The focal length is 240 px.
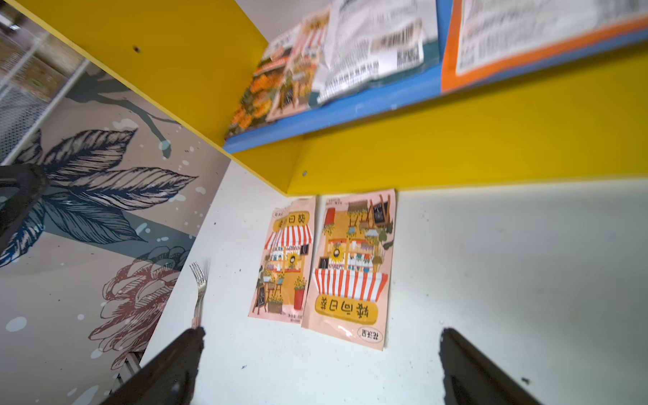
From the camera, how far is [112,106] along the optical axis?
510 millimetres

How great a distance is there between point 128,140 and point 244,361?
51.0cm

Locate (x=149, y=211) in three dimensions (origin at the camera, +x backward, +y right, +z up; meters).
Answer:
(-0.564, -0.415, -0.019)

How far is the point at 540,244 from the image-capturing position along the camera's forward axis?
8.38 inches

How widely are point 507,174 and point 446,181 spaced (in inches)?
2.11

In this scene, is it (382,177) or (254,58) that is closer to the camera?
(382,177)

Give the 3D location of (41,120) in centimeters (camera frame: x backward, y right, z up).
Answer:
(-36.8, -44.5, 12.0)

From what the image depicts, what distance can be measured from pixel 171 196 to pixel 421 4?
2.061ft

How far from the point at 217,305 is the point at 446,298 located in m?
0.373

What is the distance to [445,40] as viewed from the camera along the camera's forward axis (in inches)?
6.74

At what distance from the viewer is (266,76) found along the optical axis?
33.6cm

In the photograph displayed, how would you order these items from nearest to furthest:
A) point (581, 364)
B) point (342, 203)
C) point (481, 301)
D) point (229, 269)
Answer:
point (581, 364) → point (481, 301) → point (342, 203) → point (229, 269)

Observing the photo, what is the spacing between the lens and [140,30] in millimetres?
262

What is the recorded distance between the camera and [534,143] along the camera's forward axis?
0.239m

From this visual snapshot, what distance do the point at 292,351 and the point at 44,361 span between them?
516mm

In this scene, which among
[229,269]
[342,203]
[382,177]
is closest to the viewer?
[382,177]

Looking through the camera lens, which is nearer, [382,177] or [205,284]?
[382,177]

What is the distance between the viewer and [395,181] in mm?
313

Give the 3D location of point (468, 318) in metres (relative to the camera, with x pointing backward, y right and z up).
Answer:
(-0.220, 0.128, -0.097)

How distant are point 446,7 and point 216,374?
19.31 inches

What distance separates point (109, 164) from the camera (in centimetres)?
50.8

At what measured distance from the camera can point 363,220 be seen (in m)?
0.323

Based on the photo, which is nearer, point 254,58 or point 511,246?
point 511,246
